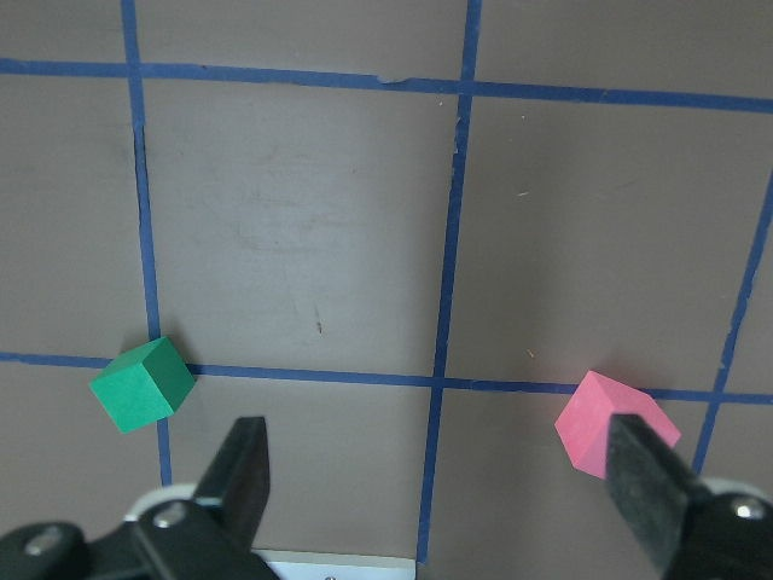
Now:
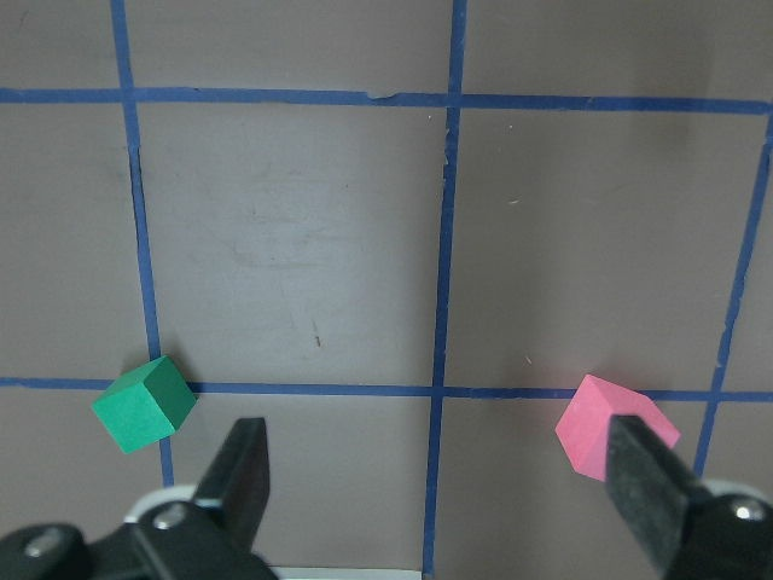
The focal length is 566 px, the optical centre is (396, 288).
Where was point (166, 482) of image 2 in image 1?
[162, 465]
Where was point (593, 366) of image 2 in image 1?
[596, 363]
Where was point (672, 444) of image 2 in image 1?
[672, 443]
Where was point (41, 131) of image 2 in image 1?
[45, 104]
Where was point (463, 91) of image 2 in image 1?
[476, 78]
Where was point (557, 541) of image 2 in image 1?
[551, 536]
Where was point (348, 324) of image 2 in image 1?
[350, 311]
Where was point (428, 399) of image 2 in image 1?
[428, 389]
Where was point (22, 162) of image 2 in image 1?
[25, 135]
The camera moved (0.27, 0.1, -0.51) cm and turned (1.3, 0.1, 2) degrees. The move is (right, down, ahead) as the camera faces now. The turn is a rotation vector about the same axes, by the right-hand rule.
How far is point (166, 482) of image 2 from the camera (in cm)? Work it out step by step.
Same point in image 1: (162, 465)
Lens distortion: small
Corrected for the turn = (162, 465) rotated by (-1.3, -0.1, -2) degrees = (166, 488)
Parallax in y = 488 − 482 = 6 px, too small to triangulate
Estimated depth ≈ 51.2 cm
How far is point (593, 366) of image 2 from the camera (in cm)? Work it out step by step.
Same point in image 1: (596, 363)
Lens distortion: small
Corrected for the turn = (596, 363) rotated by (-1.3, -0.1, -2) degrees = (598, 369)
Parallax in x = 598 − 593 = 5 px, too small to triangulate
Estimated depth ≈ 47.7 cm
